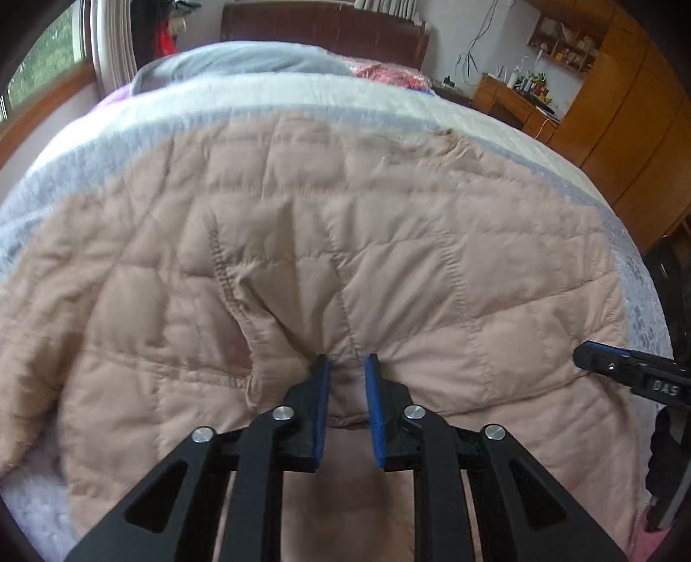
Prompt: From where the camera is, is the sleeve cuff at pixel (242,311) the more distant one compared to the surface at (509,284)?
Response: nope

